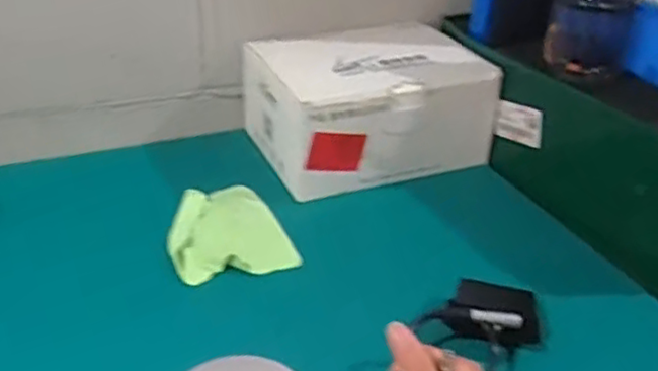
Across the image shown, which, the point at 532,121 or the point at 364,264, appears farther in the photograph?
the point at 532,121

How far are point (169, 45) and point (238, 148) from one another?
0.156 m

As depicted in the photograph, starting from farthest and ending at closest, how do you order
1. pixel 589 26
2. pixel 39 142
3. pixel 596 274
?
pixel 39 142, pixel 589 26, pixel 596 274

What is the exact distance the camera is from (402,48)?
2.900ft

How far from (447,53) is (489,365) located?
43.1 cm

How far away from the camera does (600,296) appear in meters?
0.680

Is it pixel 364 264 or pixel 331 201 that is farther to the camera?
pixel 331 201

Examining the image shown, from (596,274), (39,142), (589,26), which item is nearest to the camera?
(596,274)

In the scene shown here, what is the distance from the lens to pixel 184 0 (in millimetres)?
859

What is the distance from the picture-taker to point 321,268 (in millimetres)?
715

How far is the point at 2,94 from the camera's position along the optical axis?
82.8 cm

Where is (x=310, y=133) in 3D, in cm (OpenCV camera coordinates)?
(-2.1, -5.7, 76.5)

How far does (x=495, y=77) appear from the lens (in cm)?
84.5

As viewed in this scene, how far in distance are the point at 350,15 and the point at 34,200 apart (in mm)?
501

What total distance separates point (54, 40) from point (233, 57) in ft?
0.720

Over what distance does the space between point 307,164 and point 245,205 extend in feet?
0.279

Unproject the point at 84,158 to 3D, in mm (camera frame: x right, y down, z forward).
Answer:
(-308, -34, 878)

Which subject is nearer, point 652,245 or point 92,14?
point 652,245

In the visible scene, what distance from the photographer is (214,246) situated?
0.718 metres

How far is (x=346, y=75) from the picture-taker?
0.827 metres

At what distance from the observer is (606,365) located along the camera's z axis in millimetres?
694

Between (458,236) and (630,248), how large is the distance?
0.203m

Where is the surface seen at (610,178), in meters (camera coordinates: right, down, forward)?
(0.305, -0.007, 0.755)
